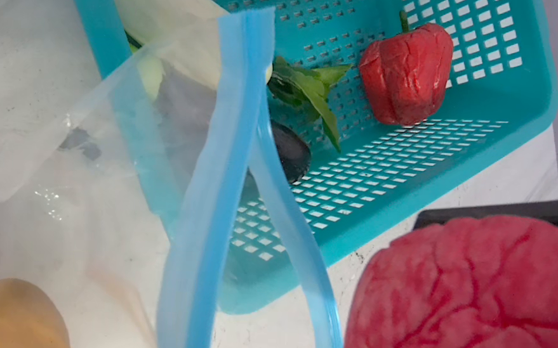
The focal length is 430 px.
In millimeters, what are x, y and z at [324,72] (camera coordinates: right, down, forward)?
(33, -78, 373)

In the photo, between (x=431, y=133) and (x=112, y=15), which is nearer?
(x=112, y=15)

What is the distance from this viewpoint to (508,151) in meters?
0.353

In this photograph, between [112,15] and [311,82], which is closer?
[112,15]

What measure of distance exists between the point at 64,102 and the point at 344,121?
23.7 centimetres

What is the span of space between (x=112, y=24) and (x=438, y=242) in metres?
0.152

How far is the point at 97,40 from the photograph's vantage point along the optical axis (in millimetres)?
178

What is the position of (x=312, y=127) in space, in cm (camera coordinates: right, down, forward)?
(2.4, -3.6, 37.3)

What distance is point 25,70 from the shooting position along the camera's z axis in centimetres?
24.9

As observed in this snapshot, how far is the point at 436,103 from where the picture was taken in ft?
1.308

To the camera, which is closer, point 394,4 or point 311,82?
point 311,82

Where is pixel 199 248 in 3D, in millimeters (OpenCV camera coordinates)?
(-17, 14, 85)

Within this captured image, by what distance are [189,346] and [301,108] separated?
0.965ft

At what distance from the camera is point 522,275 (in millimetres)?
101

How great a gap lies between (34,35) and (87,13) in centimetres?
10.7

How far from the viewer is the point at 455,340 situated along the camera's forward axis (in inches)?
3.78

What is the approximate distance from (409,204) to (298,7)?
186 mm

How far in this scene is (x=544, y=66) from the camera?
0.383m

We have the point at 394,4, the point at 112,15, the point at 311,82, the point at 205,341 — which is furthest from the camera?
the point at 394,4

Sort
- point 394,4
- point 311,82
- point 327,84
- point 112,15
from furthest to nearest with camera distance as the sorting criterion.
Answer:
point 394,4, point 327,84, point 311,82, point 112,15

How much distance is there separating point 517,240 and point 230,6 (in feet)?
0.939

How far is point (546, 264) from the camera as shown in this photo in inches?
4.04

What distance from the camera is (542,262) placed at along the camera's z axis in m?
0.103
